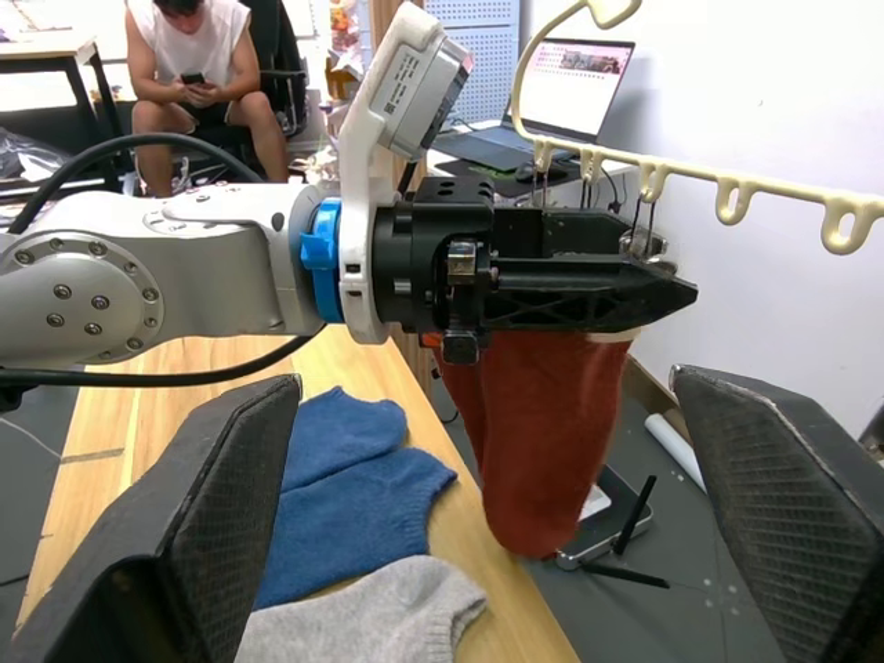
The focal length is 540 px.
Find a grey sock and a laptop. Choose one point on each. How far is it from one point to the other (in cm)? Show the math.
Grey sock: at (406, 613), depth: about 31.6 cm
Laptop: at (575, 75), depth: about 123.8 cm
Gap across the image: about 82.1 cm
Depth gap = 123.8 - 31.6 = 92.2 cm
Distance = sqrt(gap across the image^2 + depth gap^2) = sqrt(82.1^2 + 92.2^2) = 123.5 cm
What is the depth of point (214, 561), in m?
0.07
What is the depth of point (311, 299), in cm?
21.8
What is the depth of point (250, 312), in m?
0.21
